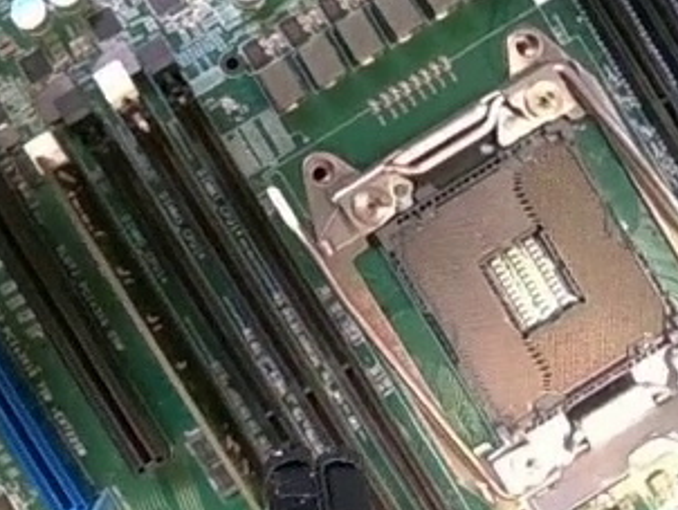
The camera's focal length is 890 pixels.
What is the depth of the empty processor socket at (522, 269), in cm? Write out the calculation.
Actual size ≈ 5.7 cm
Edges: (465, 176), (594, 387)
Apparent size = √((594 − 465)² + (387 − 176)²) = 247 px
Depth = focal length × actual size / apparent size = 890 × 5.7 / 247 = 20.5 cm
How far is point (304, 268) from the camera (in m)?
0.20
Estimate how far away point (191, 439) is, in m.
0.21
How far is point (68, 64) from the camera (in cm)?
20.5
